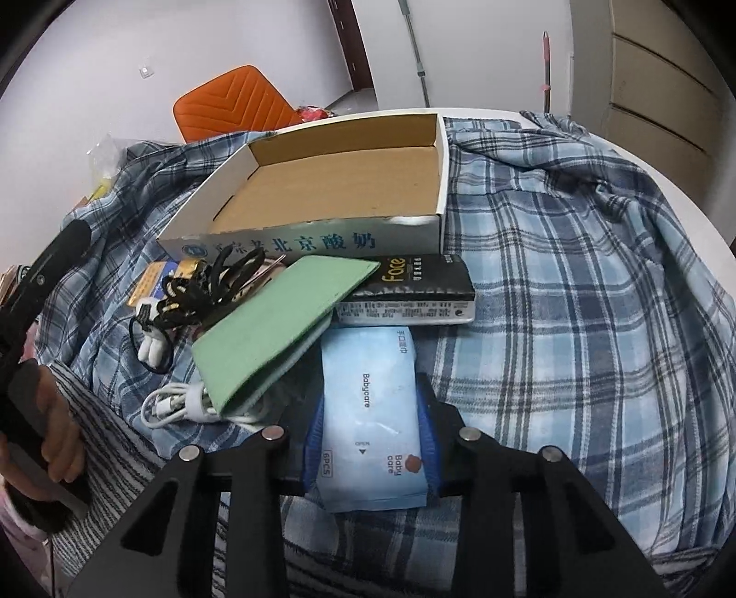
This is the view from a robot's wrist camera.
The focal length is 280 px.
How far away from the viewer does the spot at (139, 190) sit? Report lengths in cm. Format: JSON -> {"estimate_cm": 27.1}
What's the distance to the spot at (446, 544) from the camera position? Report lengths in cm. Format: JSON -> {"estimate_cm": 8.5}
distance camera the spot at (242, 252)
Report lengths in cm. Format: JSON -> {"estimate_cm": 20.3}
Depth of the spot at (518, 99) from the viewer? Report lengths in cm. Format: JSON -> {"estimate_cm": 87.4}
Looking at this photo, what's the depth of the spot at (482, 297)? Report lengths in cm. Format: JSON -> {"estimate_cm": 15.1}
